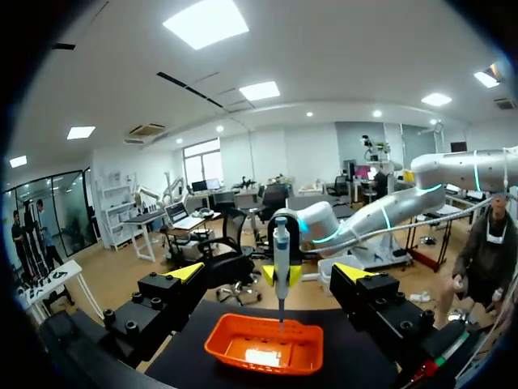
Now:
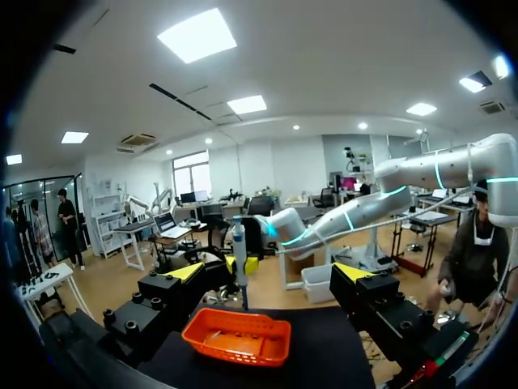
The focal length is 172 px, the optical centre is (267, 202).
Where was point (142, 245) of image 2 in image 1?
[154, 236]
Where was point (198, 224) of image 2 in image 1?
[212, 213]
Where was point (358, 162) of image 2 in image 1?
[375, 151]
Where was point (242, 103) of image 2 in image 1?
[254, 89]
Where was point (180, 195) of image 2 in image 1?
[192, 184]
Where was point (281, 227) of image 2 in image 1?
[314, 223]
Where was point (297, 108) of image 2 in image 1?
[311, 94]
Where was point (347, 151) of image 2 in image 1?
[365, 140]
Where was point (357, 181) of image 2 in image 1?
[371, 170]
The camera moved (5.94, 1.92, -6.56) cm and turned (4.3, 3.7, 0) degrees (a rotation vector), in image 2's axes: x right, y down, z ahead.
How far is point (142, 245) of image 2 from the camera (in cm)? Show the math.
In image 1: (154, 236)
Lens distortion: too large to triangulate
Depth by eye ≈ 345.5 cm
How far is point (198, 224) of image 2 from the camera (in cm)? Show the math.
In image 1: (212, 213)
Lens distortion: small
With the camera's turn undone = (212, 213) rotated by (-4.3, -3.7, 0) degrees = (199, 226)
Parallax in y = 226 - 224 = 2 px, too small to triangulate
Depth by eye ≈ 209.6 cm
